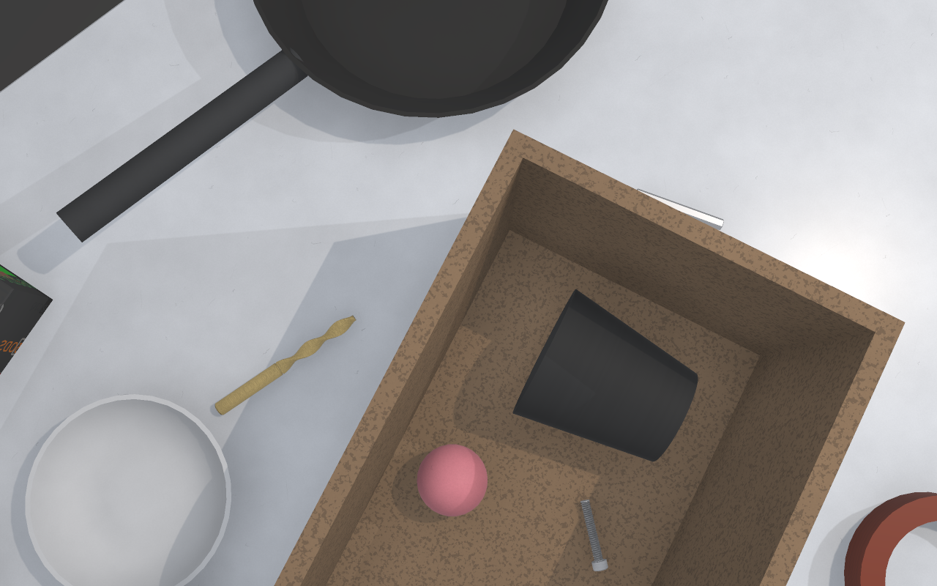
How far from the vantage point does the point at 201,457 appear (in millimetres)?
561

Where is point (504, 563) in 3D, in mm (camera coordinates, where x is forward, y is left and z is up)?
(558, -23, -168)

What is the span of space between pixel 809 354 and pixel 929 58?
25.8 centimetres

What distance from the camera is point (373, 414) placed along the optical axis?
40.5cm

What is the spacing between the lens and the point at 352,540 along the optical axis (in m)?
0.56

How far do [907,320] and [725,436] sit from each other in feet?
0.47

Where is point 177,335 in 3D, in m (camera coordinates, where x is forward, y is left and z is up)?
(0.581, 0.189, -0.027)

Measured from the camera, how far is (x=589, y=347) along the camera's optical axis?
49.7 cm

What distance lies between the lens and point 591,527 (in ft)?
1.81

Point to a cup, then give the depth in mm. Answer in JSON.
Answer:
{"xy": [607, 383], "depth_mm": 495}

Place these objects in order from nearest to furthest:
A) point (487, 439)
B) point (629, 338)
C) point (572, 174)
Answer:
point (572, 174) → point (629, 338) → point (487, 439)

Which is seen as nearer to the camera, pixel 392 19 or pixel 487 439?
pixel 487 439

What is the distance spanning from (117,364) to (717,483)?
1.254ft

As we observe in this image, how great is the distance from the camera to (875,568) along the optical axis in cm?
53.5

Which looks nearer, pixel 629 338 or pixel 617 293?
pixel 629 338

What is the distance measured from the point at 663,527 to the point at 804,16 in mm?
353

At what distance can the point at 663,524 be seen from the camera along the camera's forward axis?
560mm

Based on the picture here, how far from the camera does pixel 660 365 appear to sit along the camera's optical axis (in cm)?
50.7
